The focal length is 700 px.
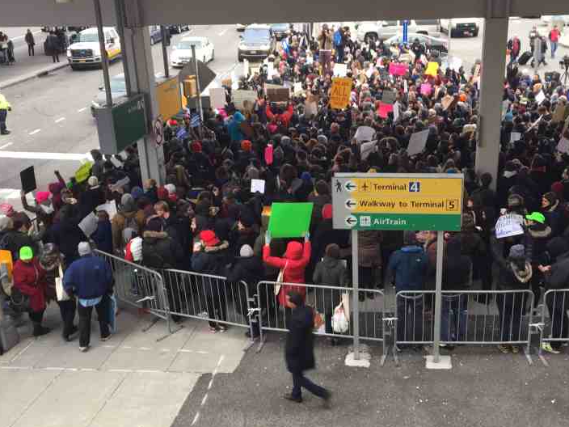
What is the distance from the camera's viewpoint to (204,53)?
34.2 m

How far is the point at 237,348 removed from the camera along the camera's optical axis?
29.3ft

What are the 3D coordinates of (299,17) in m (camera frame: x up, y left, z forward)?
(3.25, -0.25, 11.80)

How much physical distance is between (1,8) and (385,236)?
8016 mm

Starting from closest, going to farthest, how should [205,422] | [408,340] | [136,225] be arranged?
[205,422]
[408,340]
[136,225]

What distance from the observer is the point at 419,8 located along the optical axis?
11410 millimetres

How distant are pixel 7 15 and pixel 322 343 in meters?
8.34

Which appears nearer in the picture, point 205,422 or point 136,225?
point 205,422

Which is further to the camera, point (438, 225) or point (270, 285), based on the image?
point (270, 285)

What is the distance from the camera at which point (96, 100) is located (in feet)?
86.8

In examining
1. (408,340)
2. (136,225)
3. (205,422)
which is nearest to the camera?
(205,422)

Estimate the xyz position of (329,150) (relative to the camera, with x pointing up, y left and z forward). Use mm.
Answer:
(1205, -868, 13569)

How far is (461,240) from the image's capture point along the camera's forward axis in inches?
345

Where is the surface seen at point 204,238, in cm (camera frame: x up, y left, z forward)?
(-34, 106, 931)

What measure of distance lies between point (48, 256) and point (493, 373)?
5891mm

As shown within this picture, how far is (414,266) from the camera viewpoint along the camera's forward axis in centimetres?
834

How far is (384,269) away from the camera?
10.6 m

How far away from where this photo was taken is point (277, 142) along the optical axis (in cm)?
1429

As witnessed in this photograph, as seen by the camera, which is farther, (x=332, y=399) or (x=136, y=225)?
(x=136, y=225)

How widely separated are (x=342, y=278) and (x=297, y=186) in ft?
8.59

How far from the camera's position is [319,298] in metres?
9.06

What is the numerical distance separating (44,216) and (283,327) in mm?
4609

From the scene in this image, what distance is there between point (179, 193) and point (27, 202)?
3.17m
